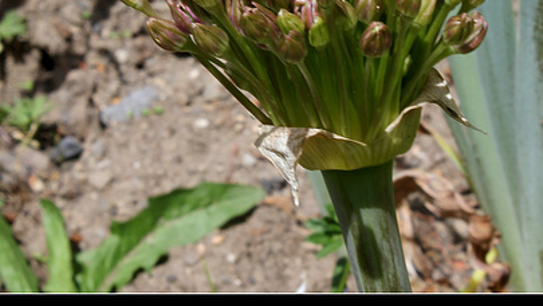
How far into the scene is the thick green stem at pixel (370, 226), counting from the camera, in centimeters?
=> 20.3 cm
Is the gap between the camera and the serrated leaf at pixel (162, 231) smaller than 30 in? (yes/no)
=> yes
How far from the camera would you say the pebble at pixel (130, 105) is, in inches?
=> 15.0 in
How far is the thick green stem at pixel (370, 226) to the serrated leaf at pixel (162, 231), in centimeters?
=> 14.3 cm
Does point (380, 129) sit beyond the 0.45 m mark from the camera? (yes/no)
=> no
